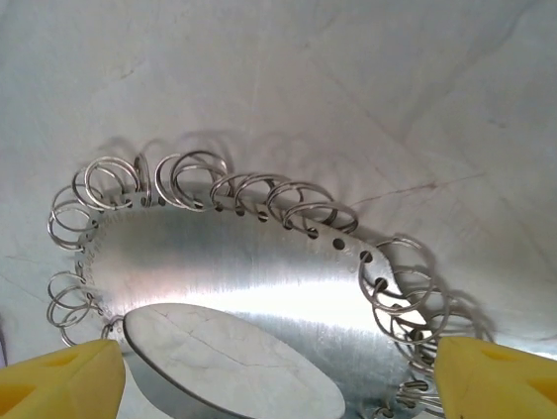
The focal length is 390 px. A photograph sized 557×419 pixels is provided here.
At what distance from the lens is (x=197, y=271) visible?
0.536ft

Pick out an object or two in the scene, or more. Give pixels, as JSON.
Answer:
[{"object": "keyring", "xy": [246, 264]}]

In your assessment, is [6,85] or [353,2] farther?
[6,85]

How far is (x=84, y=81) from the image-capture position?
17.1 cm

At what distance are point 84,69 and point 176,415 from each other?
17.0 centimetres

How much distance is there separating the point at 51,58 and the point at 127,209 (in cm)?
8.0

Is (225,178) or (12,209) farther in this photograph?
(12,209)

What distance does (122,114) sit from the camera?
0.17 meters

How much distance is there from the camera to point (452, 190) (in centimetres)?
11.3

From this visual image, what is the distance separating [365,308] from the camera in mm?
132

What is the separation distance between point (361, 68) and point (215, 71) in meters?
0.05

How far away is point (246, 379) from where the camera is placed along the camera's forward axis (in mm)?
165

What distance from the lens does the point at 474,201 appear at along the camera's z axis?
0.11 metres

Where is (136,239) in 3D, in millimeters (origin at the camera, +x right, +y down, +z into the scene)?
(-65, 14, 176)

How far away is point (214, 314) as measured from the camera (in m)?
0.17

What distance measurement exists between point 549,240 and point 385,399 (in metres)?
0.07

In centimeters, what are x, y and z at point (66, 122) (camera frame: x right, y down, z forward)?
(-10.1, -4.2, 18.3)
